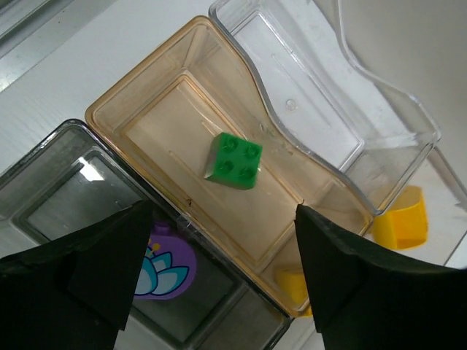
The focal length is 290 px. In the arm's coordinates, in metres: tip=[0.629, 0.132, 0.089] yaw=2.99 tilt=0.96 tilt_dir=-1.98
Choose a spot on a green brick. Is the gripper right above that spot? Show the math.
Green brick: pixel (232, 164)
Going straight down, the gripper lands at: (195, 202)
Gap right in the image ≈ 0.019 m
Gap up in the image ≈ 0.027 m
Image right, in the arm's axes = (cos(yaw), sin(yaw)) = (cos(2.99), sin(2.99)) = (-0.989, 0.151)
Image up, in the arm's axes = (-sin(yaw), cos(yaw)) = (-0.151, -0.989)
Move = gap right · image right + gap up · image up = 0.019 · (-0.989, 0.151) + 0.027 · (-0.151, -0.989) = (-0.023, -0.024) m
Target = tip + move = (0.629, 0.132) + (-0.023, -0.024) = (0.606, 0.108) m
Distance to move = √((-0.023)² + (-0.024)²) = 0.033 m
Lined up (within 0.02 m)? 0.033 ≥ 0.02, so no
